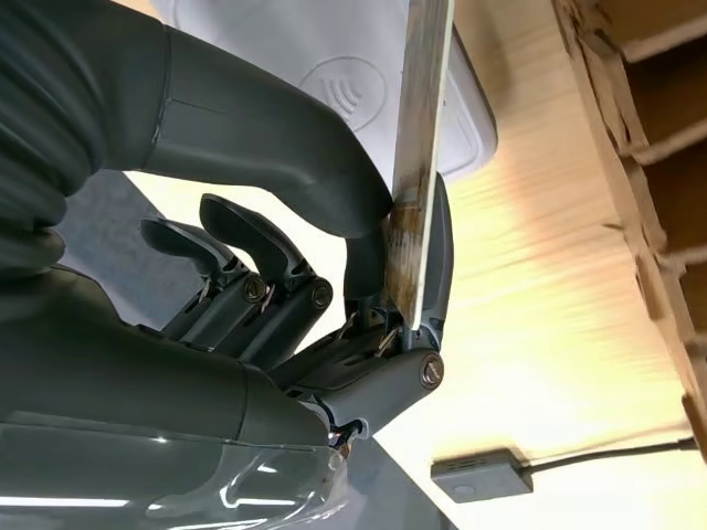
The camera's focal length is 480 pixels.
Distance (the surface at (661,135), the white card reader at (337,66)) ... 4.4 inches
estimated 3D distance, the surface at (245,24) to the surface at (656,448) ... 14.7 inches
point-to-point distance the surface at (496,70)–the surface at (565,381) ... 8.3 inches
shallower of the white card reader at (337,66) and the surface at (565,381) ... the white card reader at (337,66)
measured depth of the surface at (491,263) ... 10.1 inches
